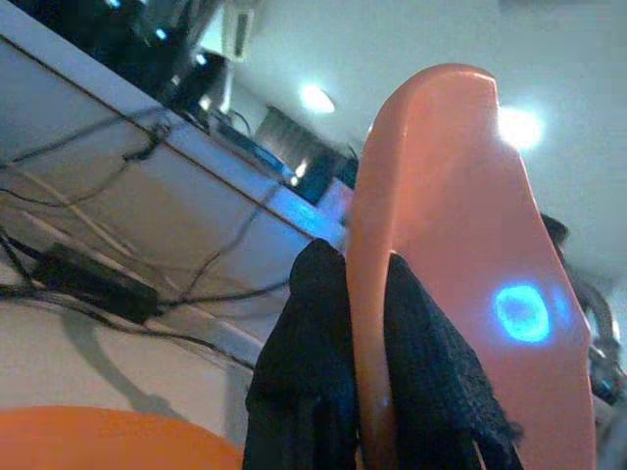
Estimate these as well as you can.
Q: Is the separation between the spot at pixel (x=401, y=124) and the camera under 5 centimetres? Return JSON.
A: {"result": false}
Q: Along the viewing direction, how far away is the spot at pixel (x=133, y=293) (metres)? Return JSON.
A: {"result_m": 0.462}
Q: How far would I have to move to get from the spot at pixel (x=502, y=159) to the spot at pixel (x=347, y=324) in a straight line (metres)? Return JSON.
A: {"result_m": 0.115}
